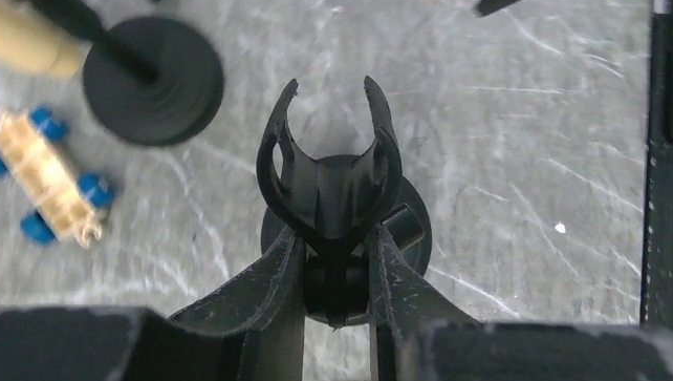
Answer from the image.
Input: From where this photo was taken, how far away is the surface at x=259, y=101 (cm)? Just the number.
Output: 37.8
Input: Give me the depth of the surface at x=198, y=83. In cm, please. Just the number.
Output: 36.5
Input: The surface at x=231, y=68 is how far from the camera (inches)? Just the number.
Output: 15.0
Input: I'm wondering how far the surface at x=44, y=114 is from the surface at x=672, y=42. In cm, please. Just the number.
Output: 52.0
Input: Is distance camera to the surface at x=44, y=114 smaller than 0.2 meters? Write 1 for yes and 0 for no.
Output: 0
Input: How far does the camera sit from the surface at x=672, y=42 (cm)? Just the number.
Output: 37.5
